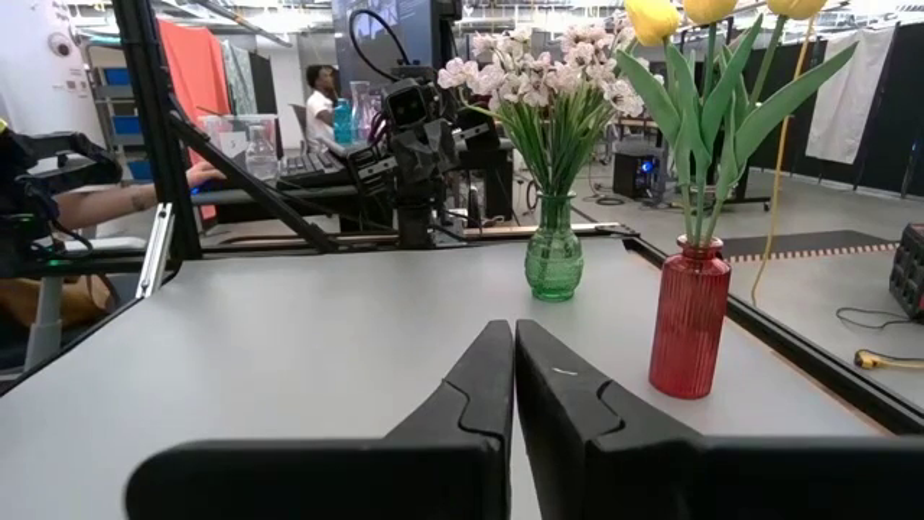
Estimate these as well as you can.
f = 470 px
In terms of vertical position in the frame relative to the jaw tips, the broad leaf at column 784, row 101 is further up.
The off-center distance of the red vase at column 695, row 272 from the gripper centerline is 166 mm right.
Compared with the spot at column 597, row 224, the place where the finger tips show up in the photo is lower.
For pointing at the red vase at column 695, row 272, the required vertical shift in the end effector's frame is down.
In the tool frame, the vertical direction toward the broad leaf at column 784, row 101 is up.
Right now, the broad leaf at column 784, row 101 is 282 mm from the gripper tips.
